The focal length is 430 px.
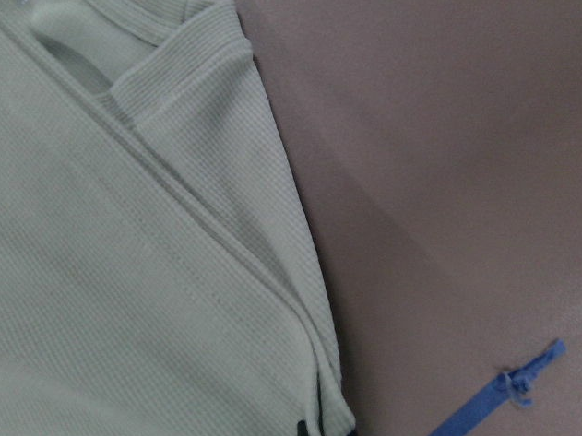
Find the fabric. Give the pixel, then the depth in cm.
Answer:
(134, 272), 17.9 cm

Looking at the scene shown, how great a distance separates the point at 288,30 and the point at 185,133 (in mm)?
61

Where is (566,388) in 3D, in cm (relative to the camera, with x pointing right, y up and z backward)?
(11.2, -6.9, -17.3)

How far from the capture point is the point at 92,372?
172mm

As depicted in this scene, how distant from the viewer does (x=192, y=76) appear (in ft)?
0.590

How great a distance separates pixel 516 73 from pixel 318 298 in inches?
4.77

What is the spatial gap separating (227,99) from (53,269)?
4.10 inches

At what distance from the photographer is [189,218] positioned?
0.177 meters

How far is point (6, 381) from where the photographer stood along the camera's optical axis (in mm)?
178

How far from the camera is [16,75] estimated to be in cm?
18.4

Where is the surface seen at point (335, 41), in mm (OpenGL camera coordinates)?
(18, 73, -177)

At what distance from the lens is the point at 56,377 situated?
0.174 metres

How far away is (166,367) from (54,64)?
136 mm

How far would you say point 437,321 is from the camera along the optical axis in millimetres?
177

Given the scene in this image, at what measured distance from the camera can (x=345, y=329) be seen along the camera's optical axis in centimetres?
18.0
